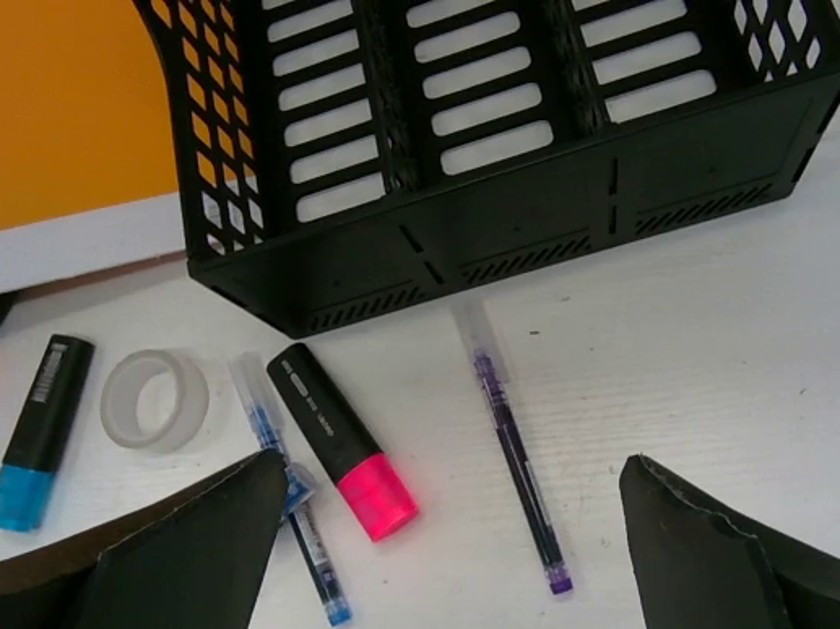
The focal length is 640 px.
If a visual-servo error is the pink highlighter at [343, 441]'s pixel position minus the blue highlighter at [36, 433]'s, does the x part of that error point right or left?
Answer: Right
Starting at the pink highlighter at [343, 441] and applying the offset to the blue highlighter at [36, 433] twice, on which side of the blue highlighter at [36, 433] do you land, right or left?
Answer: Left
